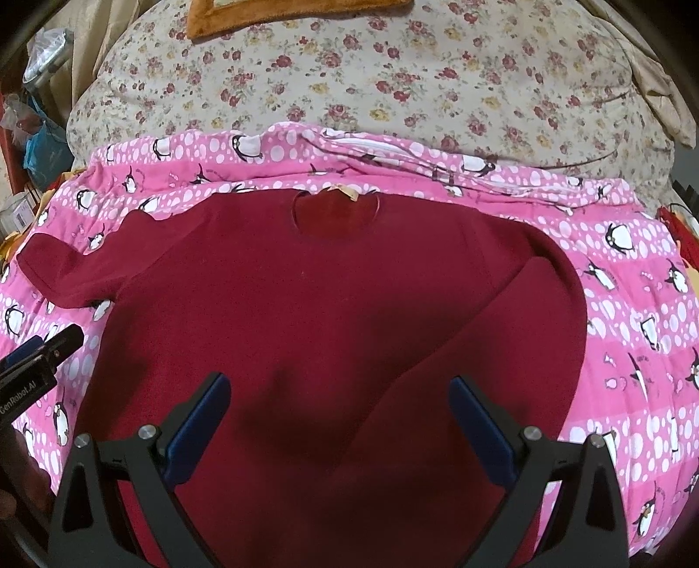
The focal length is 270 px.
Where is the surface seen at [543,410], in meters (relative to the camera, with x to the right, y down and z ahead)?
(0.116, 0.063, 0.108)

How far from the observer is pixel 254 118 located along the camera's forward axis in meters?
0.330

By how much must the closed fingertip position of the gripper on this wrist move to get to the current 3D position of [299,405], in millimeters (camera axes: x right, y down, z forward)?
(-24, 26, 18)

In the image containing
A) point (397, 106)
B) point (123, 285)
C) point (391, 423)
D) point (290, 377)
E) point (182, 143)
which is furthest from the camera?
point (182, 143)

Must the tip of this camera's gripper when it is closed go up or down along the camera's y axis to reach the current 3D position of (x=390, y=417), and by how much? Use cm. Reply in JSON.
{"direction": "down", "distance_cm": 2.5}

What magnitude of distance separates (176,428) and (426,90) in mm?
444

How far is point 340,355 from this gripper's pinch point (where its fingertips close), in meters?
0.036

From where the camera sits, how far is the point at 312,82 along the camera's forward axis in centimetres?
30.6

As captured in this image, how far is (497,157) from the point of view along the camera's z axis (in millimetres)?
285

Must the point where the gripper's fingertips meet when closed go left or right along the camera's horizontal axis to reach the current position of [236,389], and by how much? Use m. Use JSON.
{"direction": "left", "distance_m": 0.066}

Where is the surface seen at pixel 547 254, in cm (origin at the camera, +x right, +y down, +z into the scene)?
(18.3, -3.8, 17.9)

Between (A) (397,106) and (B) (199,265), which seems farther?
(A) (397,106)

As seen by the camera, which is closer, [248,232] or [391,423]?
[391,423]

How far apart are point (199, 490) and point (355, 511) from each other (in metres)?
0.093

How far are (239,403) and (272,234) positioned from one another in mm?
164

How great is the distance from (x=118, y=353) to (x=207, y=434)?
156 millimetres

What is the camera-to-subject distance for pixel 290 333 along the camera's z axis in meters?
0.181

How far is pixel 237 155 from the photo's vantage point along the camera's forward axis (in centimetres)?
32.6

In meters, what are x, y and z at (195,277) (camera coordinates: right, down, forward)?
(-0.128, -0.019, 0.217)

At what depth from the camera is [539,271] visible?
0.170m

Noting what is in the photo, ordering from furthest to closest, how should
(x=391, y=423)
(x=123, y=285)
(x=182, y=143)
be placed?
(x=182, y=143) > (x=123, y=285) > (x=391, y=423)

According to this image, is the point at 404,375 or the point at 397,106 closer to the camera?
the point at 404,375

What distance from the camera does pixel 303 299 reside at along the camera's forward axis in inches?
7.87

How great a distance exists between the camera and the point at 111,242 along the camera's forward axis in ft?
0.839

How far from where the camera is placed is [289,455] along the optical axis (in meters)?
0.129

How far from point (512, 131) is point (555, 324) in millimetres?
317

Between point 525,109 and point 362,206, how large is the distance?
0.331 m
